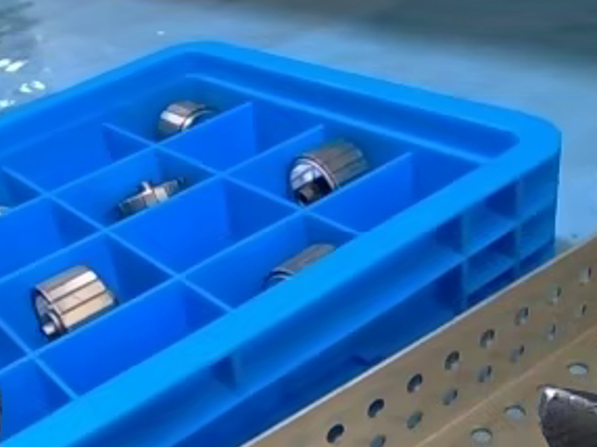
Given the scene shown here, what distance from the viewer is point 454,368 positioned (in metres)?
0.243

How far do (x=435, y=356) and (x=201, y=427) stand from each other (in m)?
0.070

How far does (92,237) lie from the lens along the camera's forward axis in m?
0.300

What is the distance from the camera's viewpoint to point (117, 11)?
28.96 inches

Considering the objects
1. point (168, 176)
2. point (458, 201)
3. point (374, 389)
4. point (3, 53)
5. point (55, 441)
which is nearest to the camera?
point (55, 441)

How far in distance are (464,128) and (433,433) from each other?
0.376 feet

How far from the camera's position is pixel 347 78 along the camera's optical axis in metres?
0.359

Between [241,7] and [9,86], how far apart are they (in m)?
0.198

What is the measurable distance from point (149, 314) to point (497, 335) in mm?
107

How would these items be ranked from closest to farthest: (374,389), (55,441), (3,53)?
(55,441) → (374,389) → (3,53)

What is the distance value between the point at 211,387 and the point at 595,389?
12.4cm

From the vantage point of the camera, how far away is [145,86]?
1.363 feet

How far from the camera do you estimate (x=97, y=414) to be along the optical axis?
0.616ft

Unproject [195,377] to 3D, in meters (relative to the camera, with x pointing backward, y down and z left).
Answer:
(-0.202, 0.039, 0.026)

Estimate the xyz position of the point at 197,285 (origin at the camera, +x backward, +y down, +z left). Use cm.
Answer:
(-27.1, 2.1, 3.4)

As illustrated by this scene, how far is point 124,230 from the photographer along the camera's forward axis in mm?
307

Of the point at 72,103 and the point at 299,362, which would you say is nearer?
the point at 299,362

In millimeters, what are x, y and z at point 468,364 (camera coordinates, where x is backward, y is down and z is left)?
(-246, 42, -49)

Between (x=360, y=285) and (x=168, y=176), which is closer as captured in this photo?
(x=360, y=285)

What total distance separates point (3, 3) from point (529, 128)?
2.276 ft

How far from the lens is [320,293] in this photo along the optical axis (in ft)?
0.733

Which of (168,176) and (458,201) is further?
(168,176)

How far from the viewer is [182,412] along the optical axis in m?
0.206
